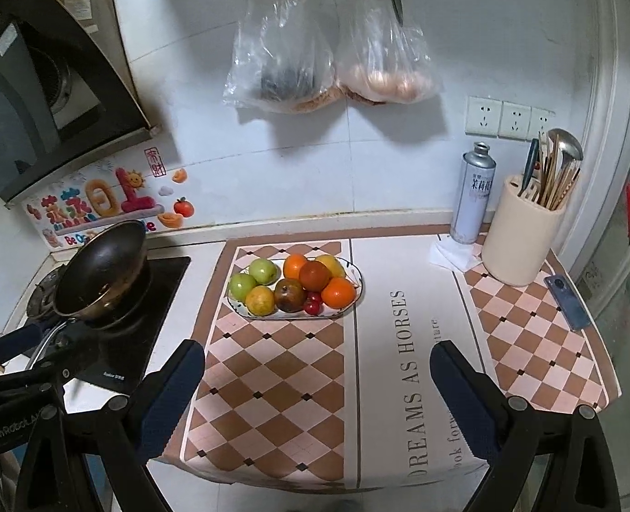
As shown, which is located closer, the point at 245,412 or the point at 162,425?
the point at 162,425

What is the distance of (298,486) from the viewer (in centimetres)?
35.4

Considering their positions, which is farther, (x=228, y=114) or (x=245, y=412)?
(x=228, y=114)

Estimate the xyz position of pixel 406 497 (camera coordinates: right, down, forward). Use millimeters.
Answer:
(351, 922, 749)

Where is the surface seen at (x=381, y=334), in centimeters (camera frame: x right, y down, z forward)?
(12.0, 14.1, 49.1)

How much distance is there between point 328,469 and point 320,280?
0.316m

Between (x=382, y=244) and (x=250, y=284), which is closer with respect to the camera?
(x=250, y=284)

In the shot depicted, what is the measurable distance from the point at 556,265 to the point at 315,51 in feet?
2.370

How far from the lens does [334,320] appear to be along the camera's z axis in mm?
525

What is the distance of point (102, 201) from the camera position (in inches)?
26.53

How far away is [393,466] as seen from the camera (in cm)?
31.7

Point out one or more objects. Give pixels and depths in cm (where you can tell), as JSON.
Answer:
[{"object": "spray can", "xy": [472, 194], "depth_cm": 54.0}, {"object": "dark reddish fruit", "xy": [289, 295], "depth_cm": 50.4}, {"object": "phone", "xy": [567, 302]}, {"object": "oval white plate", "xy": [356, 278], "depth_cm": 56.8}, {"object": "yellow fruit", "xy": [260, 301], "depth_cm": 50.9}, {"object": "cream utensil holder", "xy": [523, 233], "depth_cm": 43.6}]

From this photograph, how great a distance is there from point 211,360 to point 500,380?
0.526m

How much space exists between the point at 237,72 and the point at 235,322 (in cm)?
45.8

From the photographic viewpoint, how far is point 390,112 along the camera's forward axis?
0.517 meters

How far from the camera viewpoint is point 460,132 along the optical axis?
52.8 cm

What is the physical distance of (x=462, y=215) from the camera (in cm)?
59.1

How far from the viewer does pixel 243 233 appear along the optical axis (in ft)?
2.430
